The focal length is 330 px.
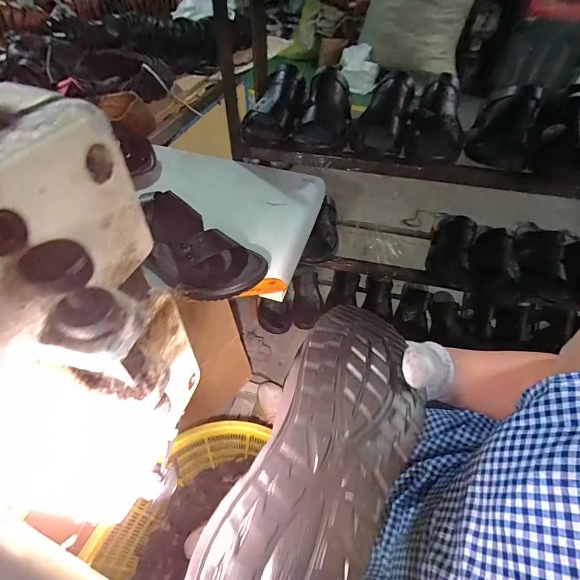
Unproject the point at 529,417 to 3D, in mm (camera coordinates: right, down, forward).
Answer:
(194, 103, 267)

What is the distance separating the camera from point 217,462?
93.1 cm

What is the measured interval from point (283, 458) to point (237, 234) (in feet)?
1.743

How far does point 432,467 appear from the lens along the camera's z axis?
445 mm

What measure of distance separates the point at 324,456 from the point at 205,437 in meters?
0.658

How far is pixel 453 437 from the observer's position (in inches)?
18.33

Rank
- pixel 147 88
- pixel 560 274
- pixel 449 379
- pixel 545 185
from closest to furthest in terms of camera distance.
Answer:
pixel 449 379 → pixel 545 185 → pixel 560 274 → pixel 147 88

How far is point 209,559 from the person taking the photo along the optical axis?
189mm

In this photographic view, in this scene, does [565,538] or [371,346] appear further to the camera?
[371,346]

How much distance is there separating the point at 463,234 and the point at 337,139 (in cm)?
44.4

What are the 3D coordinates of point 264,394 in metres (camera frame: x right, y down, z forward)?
(-0.083, 0.336, 1.067)

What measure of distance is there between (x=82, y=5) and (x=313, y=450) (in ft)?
6.807

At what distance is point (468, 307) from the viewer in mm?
1117

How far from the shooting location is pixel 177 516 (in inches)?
33.60

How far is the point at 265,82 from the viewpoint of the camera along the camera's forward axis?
83.1cm

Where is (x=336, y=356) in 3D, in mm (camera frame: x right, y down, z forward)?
(41, 58, 290)

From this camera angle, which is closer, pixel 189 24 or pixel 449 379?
pixel 449 379

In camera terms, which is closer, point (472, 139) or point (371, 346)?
point (371, 346)

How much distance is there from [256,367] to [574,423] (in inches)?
45.27

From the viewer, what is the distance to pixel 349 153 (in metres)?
0.702

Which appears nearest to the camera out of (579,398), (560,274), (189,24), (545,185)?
(579,398)

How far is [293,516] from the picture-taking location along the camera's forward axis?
8.22 inches

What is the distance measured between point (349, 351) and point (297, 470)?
0.364ft
